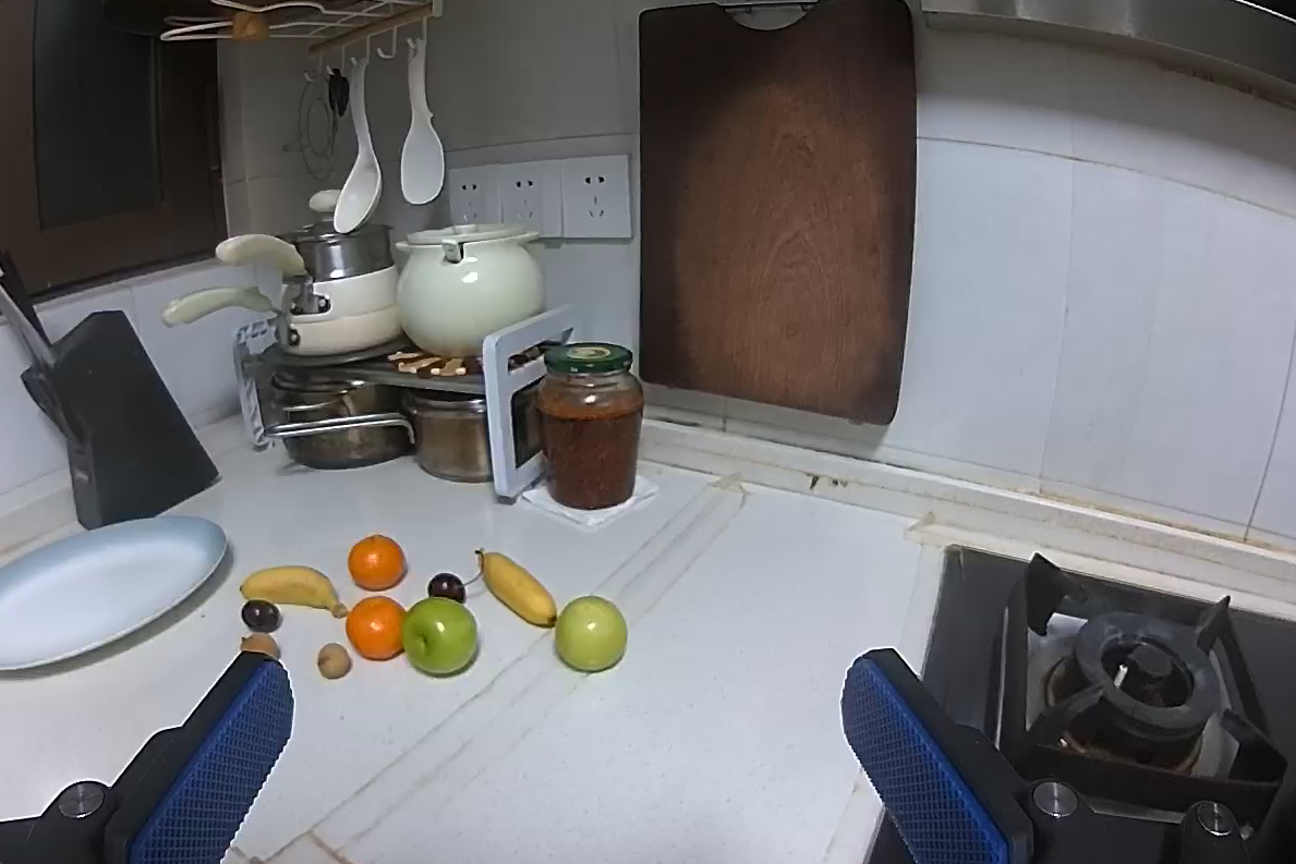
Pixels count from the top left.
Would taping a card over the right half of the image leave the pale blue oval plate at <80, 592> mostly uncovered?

yes

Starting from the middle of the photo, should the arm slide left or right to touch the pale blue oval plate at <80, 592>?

left

